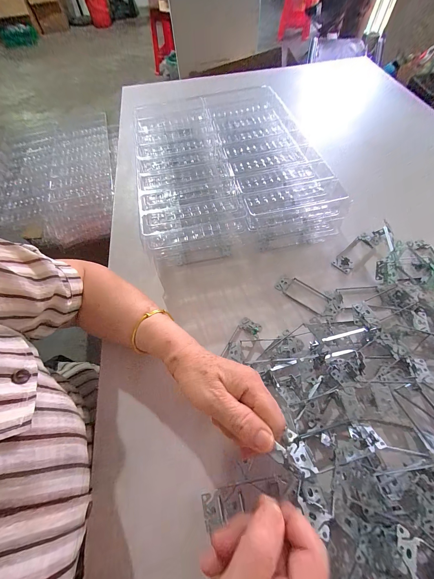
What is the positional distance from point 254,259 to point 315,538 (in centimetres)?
35.3

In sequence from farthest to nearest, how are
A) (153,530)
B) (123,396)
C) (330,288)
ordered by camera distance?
1. (330,288)
2. (123,396)
3. (153,530)

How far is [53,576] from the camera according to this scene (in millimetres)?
174

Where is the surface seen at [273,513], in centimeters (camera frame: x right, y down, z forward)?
(4.5, 17.6, 18.1)

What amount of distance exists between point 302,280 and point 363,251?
0.138 meters

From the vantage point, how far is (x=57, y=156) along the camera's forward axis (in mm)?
737

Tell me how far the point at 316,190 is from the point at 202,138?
287mm

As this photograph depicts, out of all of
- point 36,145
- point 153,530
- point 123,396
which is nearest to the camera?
point 153,530

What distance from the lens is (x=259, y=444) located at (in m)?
0.199

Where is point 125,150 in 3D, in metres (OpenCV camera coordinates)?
(-0.220, -0.336, 0.557)

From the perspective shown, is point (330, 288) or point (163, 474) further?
point (330, 288)

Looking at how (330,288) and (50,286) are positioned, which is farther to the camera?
(330,288)

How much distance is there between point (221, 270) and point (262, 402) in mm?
252

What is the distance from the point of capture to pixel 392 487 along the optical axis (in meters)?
0.248

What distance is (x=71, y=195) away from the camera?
64.5 cm

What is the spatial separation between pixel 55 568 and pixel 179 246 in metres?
0.371

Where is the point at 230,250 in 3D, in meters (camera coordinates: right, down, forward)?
(0.025, -0.072, 0.424)

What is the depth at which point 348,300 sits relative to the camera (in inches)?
15.03

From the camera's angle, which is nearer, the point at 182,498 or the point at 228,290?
the point at 182,498

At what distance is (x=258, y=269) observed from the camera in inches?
16.67

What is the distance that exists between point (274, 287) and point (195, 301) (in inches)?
5.49

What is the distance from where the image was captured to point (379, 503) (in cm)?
24.3

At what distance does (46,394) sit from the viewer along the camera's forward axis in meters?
0.223
